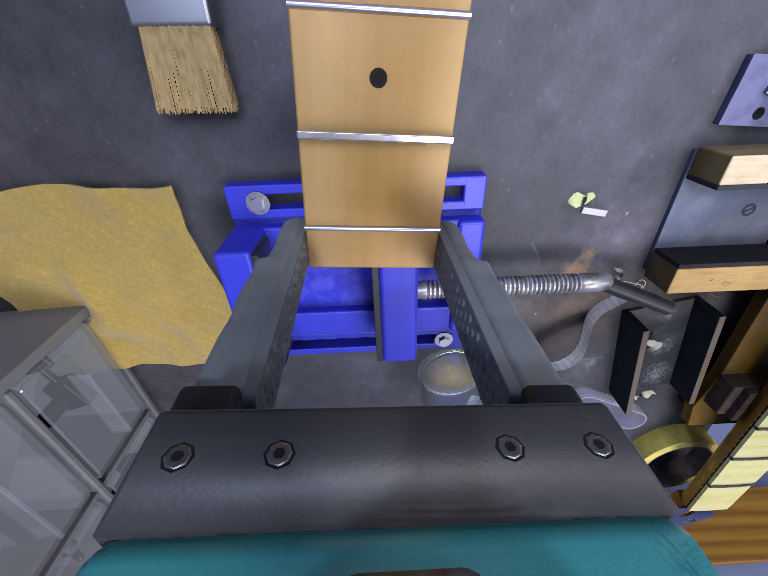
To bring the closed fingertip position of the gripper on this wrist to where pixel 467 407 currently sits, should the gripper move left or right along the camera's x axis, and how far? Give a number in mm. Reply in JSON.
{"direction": "right", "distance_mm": 21}

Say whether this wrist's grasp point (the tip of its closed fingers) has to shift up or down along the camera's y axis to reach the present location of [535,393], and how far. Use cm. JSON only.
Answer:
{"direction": "down", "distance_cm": 4.8}

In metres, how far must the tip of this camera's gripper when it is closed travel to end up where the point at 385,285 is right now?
0.054

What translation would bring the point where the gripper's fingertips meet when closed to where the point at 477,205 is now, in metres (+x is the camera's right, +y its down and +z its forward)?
(0.067, -0.030, 0.065)

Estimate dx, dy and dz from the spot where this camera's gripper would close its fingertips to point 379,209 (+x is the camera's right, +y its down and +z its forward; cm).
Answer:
(0.4, -0.7, -2.3)

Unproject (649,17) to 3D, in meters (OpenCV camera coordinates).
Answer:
(0.141, -0.144, 0.189)

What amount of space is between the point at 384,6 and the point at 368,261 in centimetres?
8.8

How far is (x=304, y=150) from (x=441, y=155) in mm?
51

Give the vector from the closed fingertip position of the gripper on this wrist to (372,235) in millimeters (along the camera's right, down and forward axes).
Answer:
(1, 2, -17)

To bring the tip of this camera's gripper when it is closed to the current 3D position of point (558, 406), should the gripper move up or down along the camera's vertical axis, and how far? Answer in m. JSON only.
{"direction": "down", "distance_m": 0.046}

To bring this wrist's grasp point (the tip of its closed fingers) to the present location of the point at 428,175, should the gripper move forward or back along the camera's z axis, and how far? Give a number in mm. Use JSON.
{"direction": "back", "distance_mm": 30}

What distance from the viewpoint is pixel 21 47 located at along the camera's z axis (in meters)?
0.188

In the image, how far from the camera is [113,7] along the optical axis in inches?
7.09

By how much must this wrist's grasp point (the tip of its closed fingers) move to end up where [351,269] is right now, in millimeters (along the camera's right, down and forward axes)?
(-18, 11, 92)

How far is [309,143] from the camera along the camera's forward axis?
0.419 ft

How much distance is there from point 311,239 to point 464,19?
0.303 feet

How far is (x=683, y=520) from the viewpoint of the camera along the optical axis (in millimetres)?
413

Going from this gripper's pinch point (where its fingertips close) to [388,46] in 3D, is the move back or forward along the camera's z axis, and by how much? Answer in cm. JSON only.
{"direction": "back", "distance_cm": 5.3}

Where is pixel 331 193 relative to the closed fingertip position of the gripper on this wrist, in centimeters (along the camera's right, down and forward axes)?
(-1.5, -1.3, -2.8)

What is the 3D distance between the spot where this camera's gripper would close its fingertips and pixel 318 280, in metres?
0.107
